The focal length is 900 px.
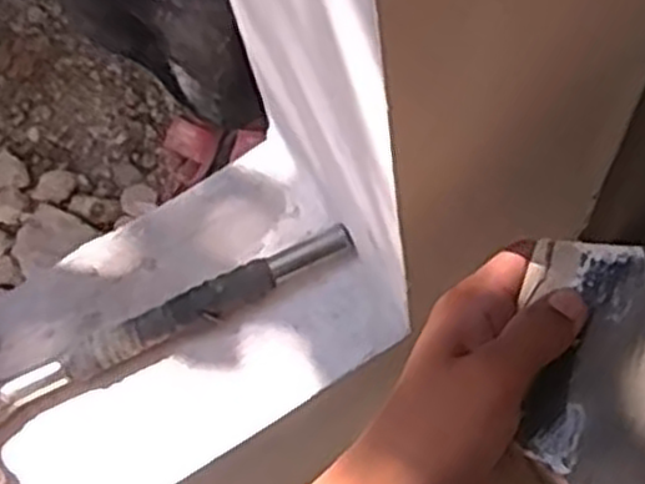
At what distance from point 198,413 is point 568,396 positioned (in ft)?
1.016

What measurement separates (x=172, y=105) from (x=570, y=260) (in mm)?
1659

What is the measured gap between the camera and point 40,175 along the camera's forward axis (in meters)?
1.929

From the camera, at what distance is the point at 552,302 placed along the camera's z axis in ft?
1.127

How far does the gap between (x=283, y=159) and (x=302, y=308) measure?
10.9cm

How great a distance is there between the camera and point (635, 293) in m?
0.337

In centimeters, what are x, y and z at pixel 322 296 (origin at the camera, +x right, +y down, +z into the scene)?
(0.2, 3.8, 59.3)

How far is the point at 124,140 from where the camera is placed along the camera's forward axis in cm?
194.6

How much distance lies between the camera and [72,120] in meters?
1.948

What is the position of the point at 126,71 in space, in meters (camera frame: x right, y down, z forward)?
(-0.399, -0.344, 1.954)

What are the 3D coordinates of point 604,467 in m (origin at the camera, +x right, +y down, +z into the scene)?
(0.102, 0.082, 0.310)

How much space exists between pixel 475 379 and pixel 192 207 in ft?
1.147

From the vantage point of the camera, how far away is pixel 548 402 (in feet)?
1.099

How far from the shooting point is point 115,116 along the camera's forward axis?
76.75 inches

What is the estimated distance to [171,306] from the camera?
0.584 metres

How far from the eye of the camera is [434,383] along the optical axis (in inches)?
12.71
